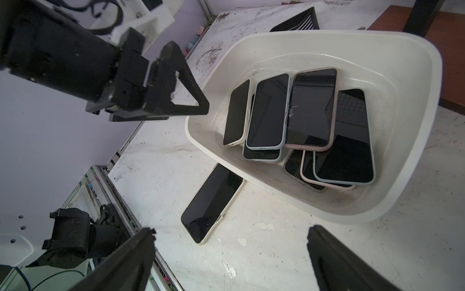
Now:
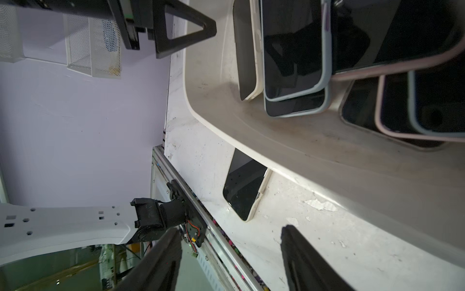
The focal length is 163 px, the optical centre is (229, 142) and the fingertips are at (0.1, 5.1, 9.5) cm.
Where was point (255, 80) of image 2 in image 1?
[242, 134]
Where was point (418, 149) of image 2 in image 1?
[315, 191]
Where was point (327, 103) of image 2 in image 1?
[279, 158]
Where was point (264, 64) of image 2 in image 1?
[249, 128]
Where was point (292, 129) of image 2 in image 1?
[255, 171]
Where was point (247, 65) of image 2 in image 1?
[236, 125]
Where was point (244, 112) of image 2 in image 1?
[223, 153]
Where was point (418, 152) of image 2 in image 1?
[315, 192]
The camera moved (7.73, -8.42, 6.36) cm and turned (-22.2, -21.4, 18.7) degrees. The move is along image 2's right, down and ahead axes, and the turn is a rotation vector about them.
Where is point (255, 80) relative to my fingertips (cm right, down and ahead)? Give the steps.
Match in image 1: (242, 134)
Lens distortion: small
Without the rotation = (242, 134) rotated by (22.2, 21.4, -18.7) degrees = (297, 45)
Parallax in x = 297 − 255 = 42 px
Pixels from centre = 297 − 229 = 68 px
Depth = (focal length × move right − pixels from centre × move ahead) / parallax = (163 × 7.73 − 68 × 6.36) / 42 = (1259.99 − 432.48) / 42 = 827.51 / 42 = 19.7 cm
Right of the camera ≈ 3.1 cm
Down from the camera ≈ -6.9 cm
From the fingertips = (right, down, depth) − fingertips = (3.1, -6.9, 19.7) − (0.1, 5.1, 9.5) = (3.0, -12.0, 10.2) cm
Between the fingers? no
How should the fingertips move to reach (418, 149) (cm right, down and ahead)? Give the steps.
Match in image 1: (315, 191)
Lens distortion: small
Without the rotation = (315, 191) rotated by (22.2, 21.4, -18.7) degrees = (421, 79)
Parallax in y = 79 − 149 = -70 px
Pixels from centre = 79 − 142 = -63 px
Depth = (focal length × move down − pixels from centre × move ahead) / parallax = (163 × (-8.42) − (-63) × 6.36) / (-70) = (-1372.46 − (-400.68)) / (-70) = -971.78 / (-70) = 13.9 cm
Right of the camera = (x − centre x) × depth / focal length = (418 − 229) × 13.9 / 163 = 16.1 cm
Down from the camera = (y − centre y) × depth / focal length = (149 − 142) × 13.9 / 163 = 0.6 cm
From the fingertips = (right, down, depth) − fingertips = (16.1, 0.6, 13.9) − (0.1, 5.1, 9.5) = (16.0, -4.5, 4.4) cm
Between the fingers? no
